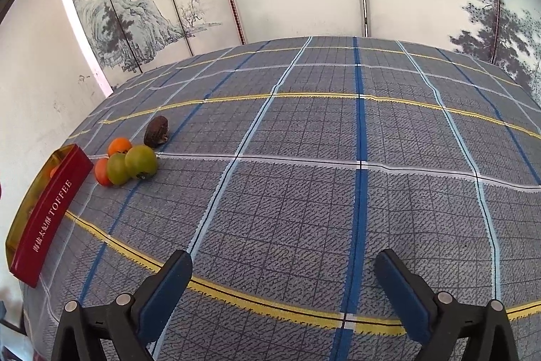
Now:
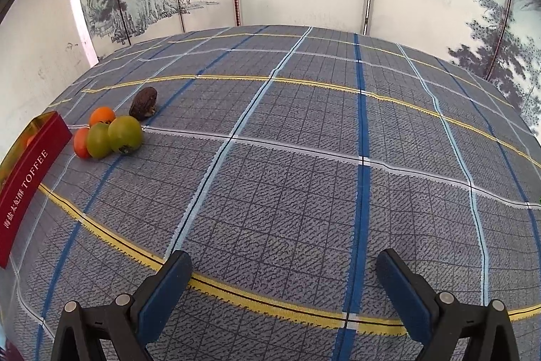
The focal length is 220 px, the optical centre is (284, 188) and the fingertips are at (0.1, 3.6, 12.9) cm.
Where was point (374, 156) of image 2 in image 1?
[372, 159]
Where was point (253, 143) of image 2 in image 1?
[257, 160]
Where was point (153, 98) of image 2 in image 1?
[164, 127]
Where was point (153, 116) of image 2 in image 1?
[166, 142]
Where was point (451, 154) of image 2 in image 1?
[454, 146]
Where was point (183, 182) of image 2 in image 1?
[195, 201]
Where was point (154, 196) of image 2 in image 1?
[170, 215]
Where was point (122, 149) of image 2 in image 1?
[139, 176]
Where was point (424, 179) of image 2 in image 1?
[424, 175]
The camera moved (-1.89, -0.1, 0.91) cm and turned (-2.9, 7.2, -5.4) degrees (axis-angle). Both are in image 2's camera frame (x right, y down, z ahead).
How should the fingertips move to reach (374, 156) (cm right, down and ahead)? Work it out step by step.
In image 1: (372, 159)
Lens distortion: small
With the camera's turn undone = (372, 159) rotated by (2.9, -7.2, 5.4) degrees = (345, 156)
Parallax in x = 345 − 374 = -29 px
Pixels from centre = 345 − 284 = 61 px
Depth = (focal length × move right − pixels from centre × move ahead) / parallax = (220 × (-1.89) − 61 × 0.91) / (-29) = (-415.8 − 55.51) / (-29) = -471.31 / (-29) = 16.3 cm
Right of the camera ≈ 7.1 cm
Down from the camera ≈ -2.5 cm
From the fingertips = (right, down, depth) − fingertips = (7.1, -2.5, 16.3) − (0.1, 3.6, 12.9) = (7.0, -6.1, 3.4) cm
Would the fingertips close on that exact spot? no
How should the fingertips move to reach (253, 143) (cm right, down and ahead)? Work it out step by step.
In image 1: (257, 160)
Lens distortion: small
With the camera's turn undone = (257, 160) rotated by (2.9, -7.2, 5.4) degrees = (231, 144)
Parallax in x = 231 − 253 = -22 px
Pixels from centre = 231 − 284 = -53 px
Depth = (focal length × move right − pixels from centre × move ahead) / parallax = (220 × (-1.89) − (-53) × 0.91) / (-22) = (-415.8 − (-48.23)) / (-22) = -367.57 / (-22) = 16.7 cm
Right of the camera = (x − centre x) × depth / focal length = (253 − 284) × 16.7 / 220 = -2.4 cm
Down from the camera = (y − centre y) × depth / focal length = (143 − 188) × 16.7 / 220 = -3.4 cm
From the fingertips = (right, down, depth) − fingertips = (-2.4, -3.4, 16.7) − (0.1, 3.6, 12.9) = (-2.5, -7.0, 3.8) cm
Would the fingertips close on that exact spot? no
